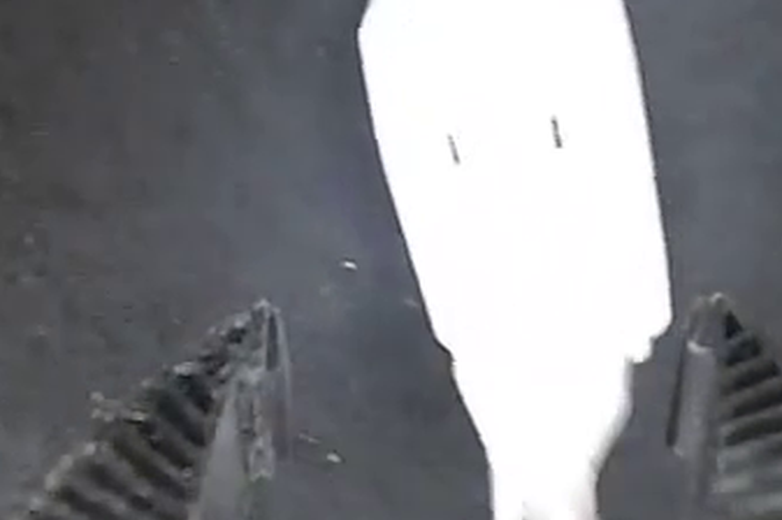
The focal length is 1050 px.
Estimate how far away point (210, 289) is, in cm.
15.8
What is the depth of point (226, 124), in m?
0.144
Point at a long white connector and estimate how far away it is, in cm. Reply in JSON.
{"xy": [511, 154], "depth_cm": 12.2}
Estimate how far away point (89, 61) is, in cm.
14.1
